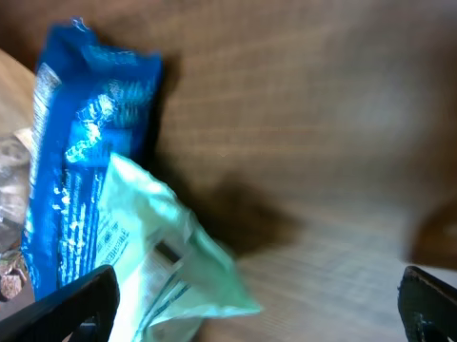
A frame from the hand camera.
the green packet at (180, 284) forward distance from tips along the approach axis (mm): 7
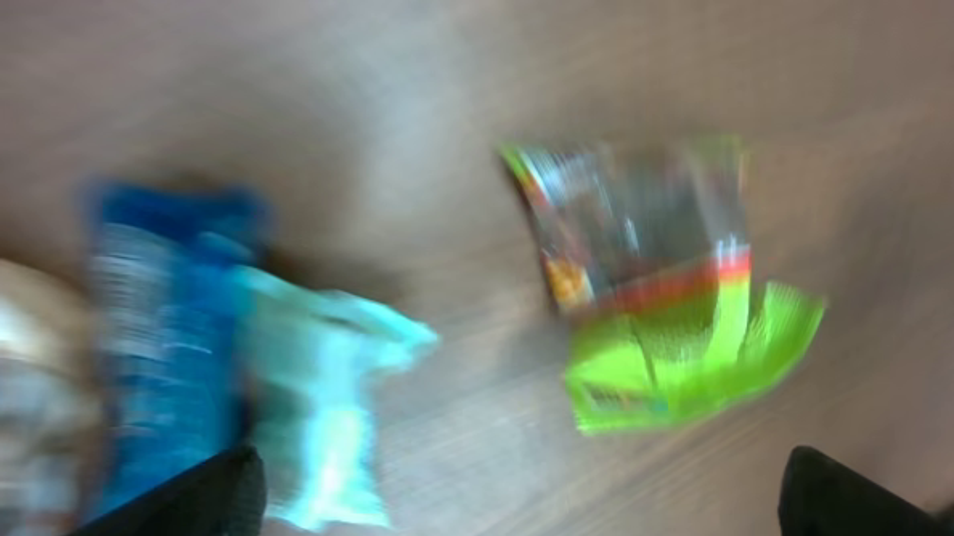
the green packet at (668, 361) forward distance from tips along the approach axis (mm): 115
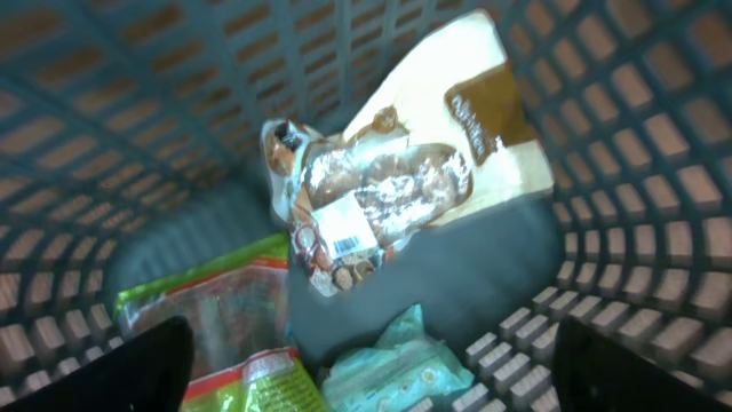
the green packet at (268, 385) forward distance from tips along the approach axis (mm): 105
